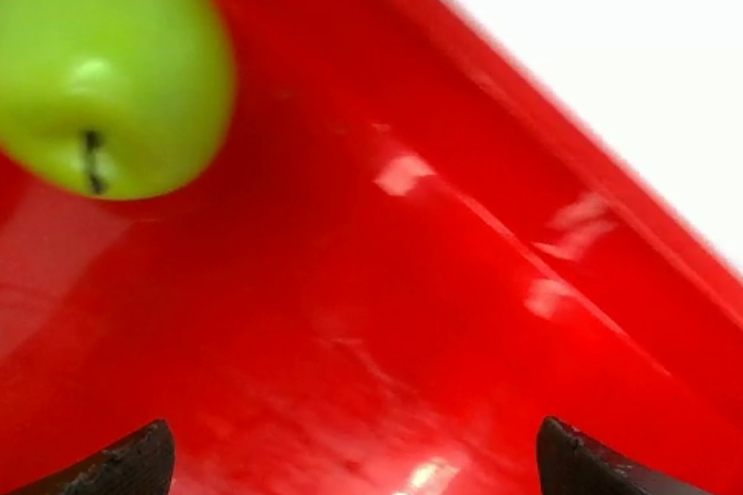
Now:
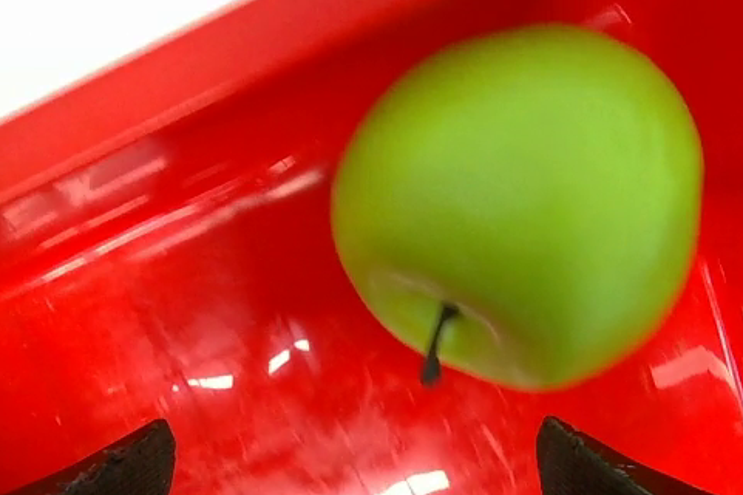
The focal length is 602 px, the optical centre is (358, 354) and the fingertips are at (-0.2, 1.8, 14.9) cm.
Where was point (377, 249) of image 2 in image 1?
[14, 108]
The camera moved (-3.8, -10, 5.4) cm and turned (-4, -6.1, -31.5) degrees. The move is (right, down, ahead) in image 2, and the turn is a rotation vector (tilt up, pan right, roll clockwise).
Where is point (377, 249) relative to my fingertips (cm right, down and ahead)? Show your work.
In image 1: (14, 108)
Lens distortion: small
With the camera's turn undone = (14, 108) rotated by (4, 6.1, 31.5) degrees = (266, -58)
Parallax in y = -58 - 249 = -307 px
Pixels from centre = -58 - 354 = -412 px
Depth = (focal length * move down - pixels from centre * move ahead) / parallax = (602 * (-10) - (-412) * 5.4) / (-307) = (-6020 - (-2224.8)) / (-307) = -3795.2 / (-307) = 12.4 cm
Right of the camera = (x - centre x) * depth / focal length = (377 - 358) * 12.4 / 602 = 0.4 cm
Down from the camera = (y - centre y) * depth / focal length = (249 - 354) * 12.4 / 602 = -2.2 cm
Offset = (right, down, depth) - fingertips = (0.4, -2.2, 12.4) - (-0.2, 1.8, 14.9) = (0.6, -4.0, -2.5) cm
Between the fingers? no
